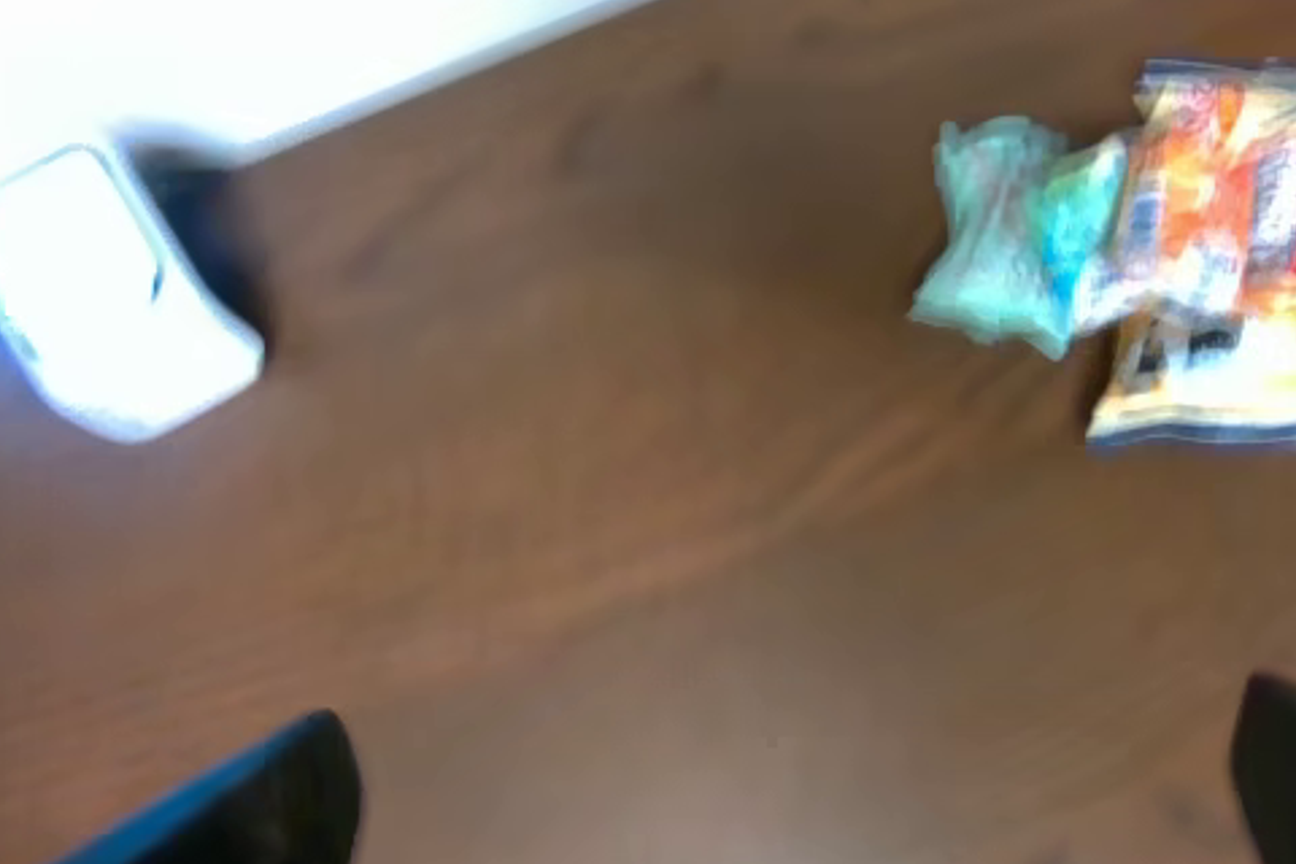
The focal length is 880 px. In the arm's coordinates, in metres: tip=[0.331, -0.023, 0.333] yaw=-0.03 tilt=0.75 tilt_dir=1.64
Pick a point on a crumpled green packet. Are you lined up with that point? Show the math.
Crumpled green packet: at (1011, 228)
Where the gripper would land, going straight down: (842, 748)
Gap right in the image ≈ 0.090 m
Gap up in the image ≈ 0.253 m
Image right, in the arm's axes = (cos(yaw), sin(yaw)) = (cos(-0.03), sin(-0.03)) = (1.000, -0.030)
Image up, in the arm's axes = (-sin(yaw), cos(yaw)) = (0.030, 1.000)
Move = gap right × image right + gap up × image up = 0.090 × (1.000, -0.030) + 0.253 × (0.030, 1.000) = (0.098, 0.250) m
Goal = tip + move = (0.331, -0.023) + (0.098, 0.250) = (0.429, 0.227) m
Length of the move = √(0.098² + 0.250²) = 0.269 m
Lined up (within 0.02 m)? 0.269 ≥ 0.02, so no
